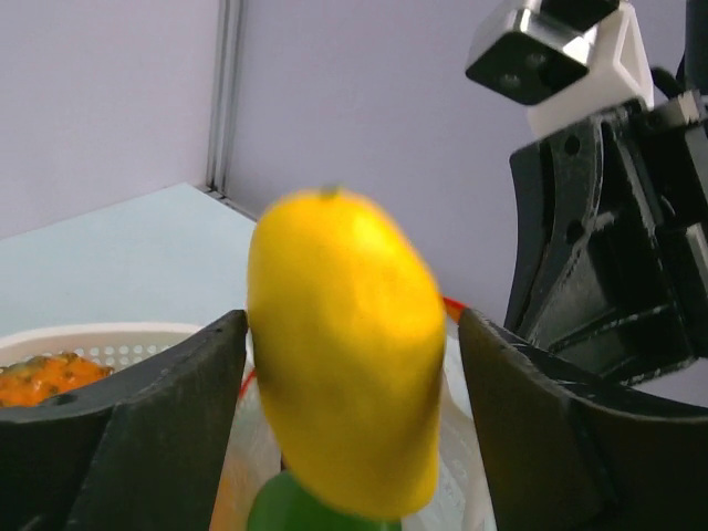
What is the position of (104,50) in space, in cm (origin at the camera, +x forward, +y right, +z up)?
(55.0, -32.6, 28.1)

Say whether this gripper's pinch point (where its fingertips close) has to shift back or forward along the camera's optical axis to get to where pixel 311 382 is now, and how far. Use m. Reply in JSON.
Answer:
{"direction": "back", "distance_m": 0.026}

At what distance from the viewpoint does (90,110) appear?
572mm

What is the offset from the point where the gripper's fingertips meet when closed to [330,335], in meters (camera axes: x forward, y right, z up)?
(-0.033, -0.006, 0.000)

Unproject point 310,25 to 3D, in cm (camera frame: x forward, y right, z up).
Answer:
(64.2, -7.1, 36.3)

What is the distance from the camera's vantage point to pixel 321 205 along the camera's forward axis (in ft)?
0.409

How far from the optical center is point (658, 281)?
0.160 m

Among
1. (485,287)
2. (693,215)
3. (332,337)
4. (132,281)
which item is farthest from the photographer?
(485,287)

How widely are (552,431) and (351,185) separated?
0.664m

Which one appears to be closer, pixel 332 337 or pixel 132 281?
pixel 332 337

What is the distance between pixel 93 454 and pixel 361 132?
65.7cm

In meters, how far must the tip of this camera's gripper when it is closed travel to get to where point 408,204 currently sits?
0.553

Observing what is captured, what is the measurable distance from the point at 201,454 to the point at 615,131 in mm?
171

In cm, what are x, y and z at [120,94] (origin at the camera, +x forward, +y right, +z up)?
(59.7, -33.2, 24.3)

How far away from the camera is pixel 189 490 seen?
9.8cm

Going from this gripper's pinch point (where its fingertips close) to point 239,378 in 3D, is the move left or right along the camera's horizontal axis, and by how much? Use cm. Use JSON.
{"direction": "left", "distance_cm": 3.6}

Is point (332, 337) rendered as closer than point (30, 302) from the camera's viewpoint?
Yes

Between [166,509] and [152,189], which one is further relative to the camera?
[152,189]

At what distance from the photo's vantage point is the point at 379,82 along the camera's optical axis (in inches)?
24.68

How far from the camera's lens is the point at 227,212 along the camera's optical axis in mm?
742

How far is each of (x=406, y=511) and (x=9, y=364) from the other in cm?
35.1

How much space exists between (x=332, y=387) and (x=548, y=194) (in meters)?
0.123

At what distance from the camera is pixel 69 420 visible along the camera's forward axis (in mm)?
58

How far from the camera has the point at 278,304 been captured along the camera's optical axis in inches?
4.81

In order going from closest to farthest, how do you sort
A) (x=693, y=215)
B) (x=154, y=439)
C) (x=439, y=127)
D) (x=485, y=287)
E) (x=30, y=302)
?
1. (x=154, y=439)
2. (x=693, y=215)
3. (x=30, y=302)
4. (x=439, y=127)
5. (x=485, y=287)

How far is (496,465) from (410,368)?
0.107 ft

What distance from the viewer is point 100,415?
65mm
